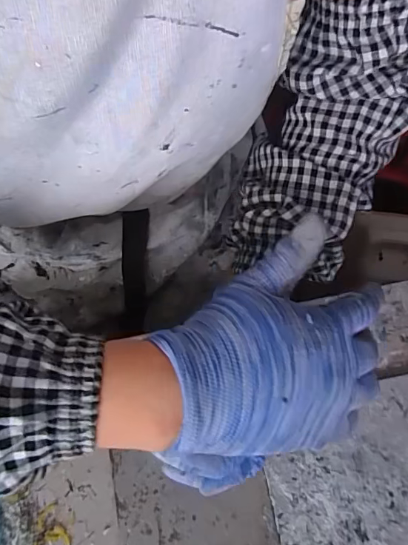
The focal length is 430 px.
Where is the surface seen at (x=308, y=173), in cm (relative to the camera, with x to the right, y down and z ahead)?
(7.9, -7.5, 32.4)

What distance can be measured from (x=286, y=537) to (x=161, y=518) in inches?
3.86

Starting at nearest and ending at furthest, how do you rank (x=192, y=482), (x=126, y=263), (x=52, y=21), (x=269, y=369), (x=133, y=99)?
1. (x=52, y=21)
2. (x=133, y=99)
3. (x=269, y=369)
4. (x=192, y=482)
5. (x=126, y=263)

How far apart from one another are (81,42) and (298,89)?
0.649 ft

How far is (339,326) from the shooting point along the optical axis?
253mm

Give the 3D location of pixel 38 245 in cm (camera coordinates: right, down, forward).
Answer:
(-15.3, -2.5, 38.7)

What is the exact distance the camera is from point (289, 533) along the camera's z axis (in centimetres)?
33.9

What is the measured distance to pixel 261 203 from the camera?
33.9 cm

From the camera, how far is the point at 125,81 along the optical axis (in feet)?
0.639

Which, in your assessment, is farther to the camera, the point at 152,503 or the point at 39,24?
the point at 152,503

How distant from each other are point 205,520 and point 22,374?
0.222 m

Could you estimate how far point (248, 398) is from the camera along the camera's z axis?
23.1cm

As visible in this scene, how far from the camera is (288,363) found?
235 mm

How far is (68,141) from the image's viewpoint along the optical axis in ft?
0.728

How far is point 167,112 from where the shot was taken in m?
0.218

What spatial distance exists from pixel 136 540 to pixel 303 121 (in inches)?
14.01

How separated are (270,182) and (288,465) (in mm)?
228

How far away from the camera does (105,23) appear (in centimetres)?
16.4

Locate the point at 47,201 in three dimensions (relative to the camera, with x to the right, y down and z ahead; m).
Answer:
(-0.101, -0.046, 0.269)

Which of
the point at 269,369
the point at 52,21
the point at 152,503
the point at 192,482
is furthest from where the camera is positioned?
the point at 152,503

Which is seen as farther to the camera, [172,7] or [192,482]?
[192,482]

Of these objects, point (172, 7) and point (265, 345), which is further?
point (265, 345)

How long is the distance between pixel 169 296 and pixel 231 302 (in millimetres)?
233
